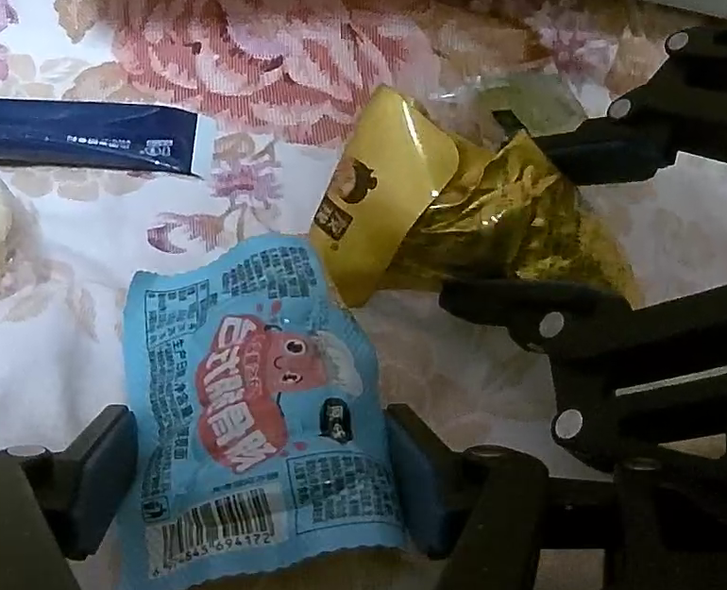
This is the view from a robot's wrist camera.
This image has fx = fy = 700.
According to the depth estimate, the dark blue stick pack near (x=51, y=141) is 9.3 inches from the camera.
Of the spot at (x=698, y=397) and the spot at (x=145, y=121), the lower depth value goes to the spot at (x=698, y=397).
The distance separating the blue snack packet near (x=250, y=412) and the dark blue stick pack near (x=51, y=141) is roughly 6.2 inches.
